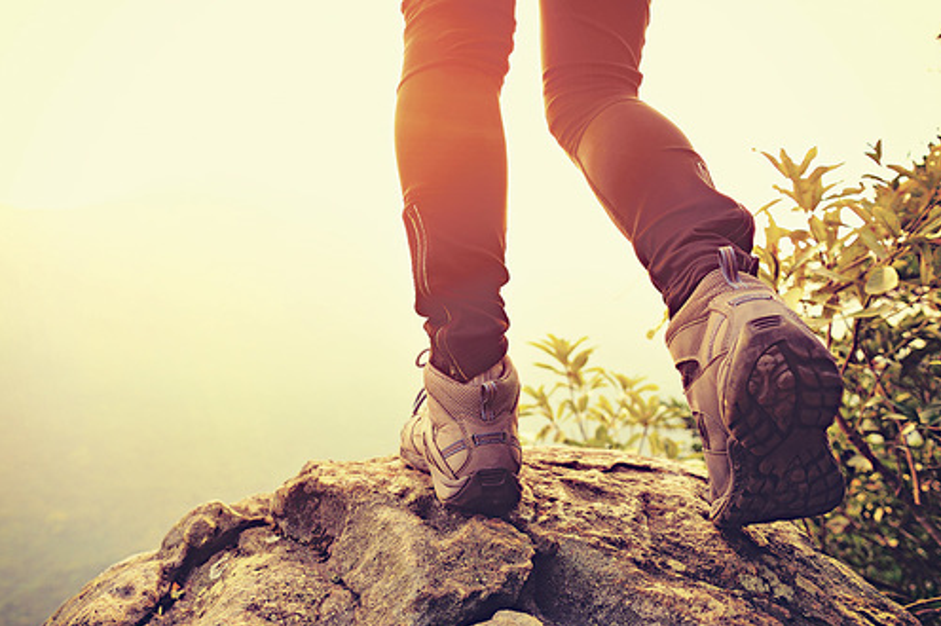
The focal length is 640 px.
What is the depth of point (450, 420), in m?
0.583
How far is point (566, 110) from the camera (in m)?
0.601
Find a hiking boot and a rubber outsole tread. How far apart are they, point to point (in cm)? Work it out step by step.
Hiking boot: pixel (757, 399), depth ≈ 45.1 cm
Rubber outsole tread: pixel (782, 433), depth ≈ 46.1 cm
Difference across the image ≈ 3.4 cm
Depth difference = 46.1 − 45.1 = 1.0 cm
Distance = √(difference across the image² + depth difference²) = √(3.4² + 1.0²) = 3.5 cm
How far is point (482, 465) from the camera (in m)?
0.560
